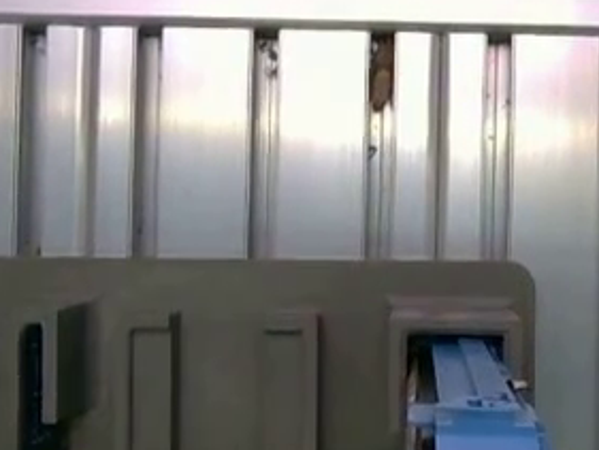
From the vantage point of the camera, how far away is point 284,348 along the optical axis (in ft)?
0.904

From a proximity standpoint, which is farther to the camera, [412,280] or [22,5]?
[22,5]

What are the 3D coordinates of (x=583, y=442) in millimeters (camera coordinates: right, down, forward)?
(96, 74, 278)

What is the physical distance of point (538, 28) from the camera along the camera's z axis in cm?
28.1

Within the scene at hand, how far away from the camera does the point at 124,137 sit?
301 millimetres

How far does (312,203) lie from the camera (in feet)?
0.957

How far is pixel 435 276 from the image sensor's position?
0.277m

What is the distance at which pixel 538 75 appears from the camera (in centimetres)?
28.1

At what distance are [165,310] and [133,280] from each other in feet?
0.050

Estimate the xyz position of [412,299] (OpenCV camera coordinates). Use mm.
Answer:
(37, 24, 273)

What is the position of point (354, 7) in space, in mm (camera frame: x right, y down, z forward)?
(19, -74, 289)

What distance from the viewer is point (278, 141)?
295 millimetres

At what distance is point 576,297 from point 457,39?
9.7cm

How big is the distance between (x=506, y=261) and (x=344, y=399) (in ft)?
0.234

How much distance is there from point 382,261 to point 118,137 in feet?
0.330

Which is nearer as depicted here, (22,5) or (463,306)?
(463,306)

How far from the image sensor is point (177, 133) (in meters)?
0.299

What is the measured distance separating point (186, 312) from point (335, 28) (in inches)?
4.25

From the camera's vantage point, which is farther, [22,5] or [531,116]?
[22,5]

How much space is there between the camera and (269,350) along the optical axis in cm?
27.7

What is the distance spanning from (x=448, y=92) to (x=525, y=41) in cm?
3.2
